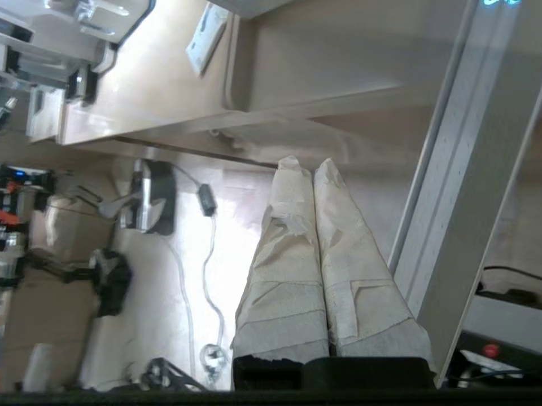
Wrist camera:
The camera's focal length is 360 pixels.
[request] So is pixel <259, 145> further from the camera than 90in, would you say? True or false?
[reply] false
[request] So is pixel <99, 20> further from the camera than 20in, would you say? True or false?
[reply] true
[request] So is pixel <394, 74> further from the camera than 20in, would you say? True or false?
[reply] false
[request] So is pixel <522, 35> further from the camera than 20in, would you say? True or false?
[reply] false
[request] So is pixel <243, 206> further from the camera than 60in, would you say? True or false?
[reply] true
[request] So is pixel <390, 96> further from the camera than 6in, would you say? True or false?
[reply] true
